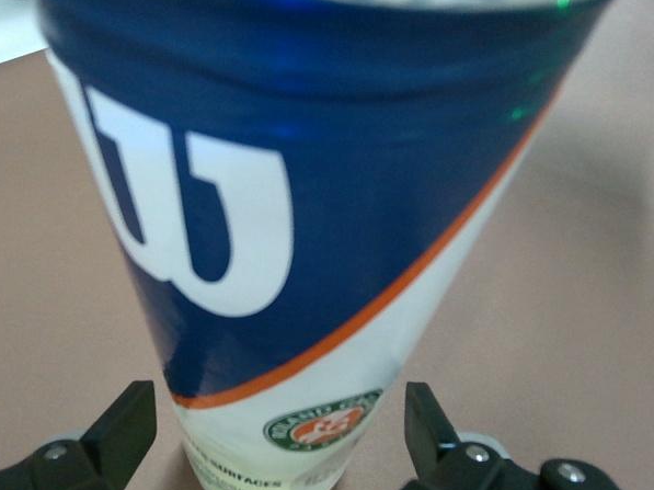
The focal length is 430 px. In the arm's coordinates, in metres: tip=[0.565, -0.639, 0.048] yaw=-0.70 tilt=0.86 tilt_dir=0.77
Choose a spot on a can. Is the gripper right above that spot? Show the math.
Can: at (282, 230)
Spot straight below the gripper: (280, 406)
Offset right in the image: about -0.005 m
Offset up in the image: about -0.012 m, ignoring height (the point only appears above the landing spot because of the viewpoint)
Image right, in the arm's axes = (cos(yaw), sin(yaw)) = (cos(-0.70), sin(-0.70)) = (0.765, -0.644)
Image up, in the arm's axes = (-sin(yaw), cos(yaw)) = (0.644, 0.765)
Move = offset right * image right + offset up * image up = -0.005 * (0.765, -0.644) + (-0.012) * (0.644, 0.765) = (-0.012, -0.006) m
New position = tip + move = (0.565, -0.639) + (-0.012, -0.006) = (0.553, -0.645) m
Length of the move = sqrt((-0.012)^2 + (-0.006)^2) = 0.013 m
Lined up (within 0.02 m)? 0.013 < 0.02, so yes
